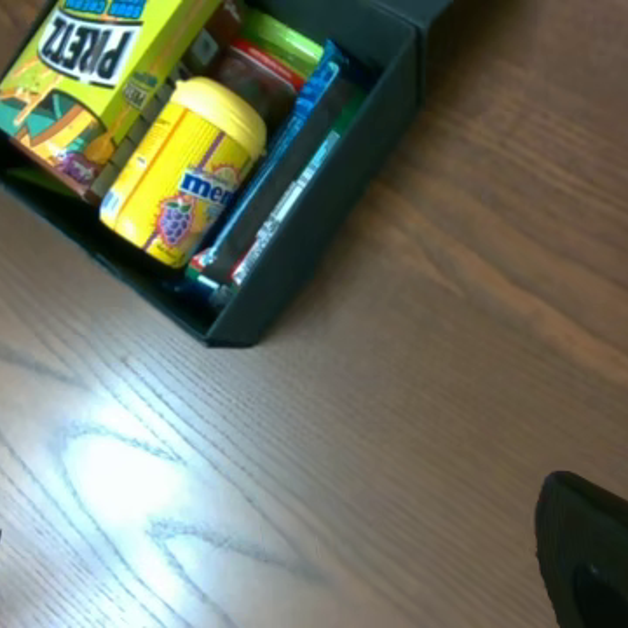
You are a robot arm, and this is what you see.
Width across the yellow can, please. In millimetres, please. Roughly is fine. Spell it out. fifty-five millimetres
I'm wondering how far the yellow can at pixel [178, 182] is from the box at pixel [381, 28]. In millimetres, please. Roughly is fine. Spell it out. one hundred twenty-six millimetres
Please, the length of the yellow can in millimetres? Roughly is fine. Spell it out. ninety-one millimetres
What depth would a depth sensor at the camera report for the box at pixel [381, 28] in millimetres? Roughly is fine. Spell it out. two hundred eighty millimetres
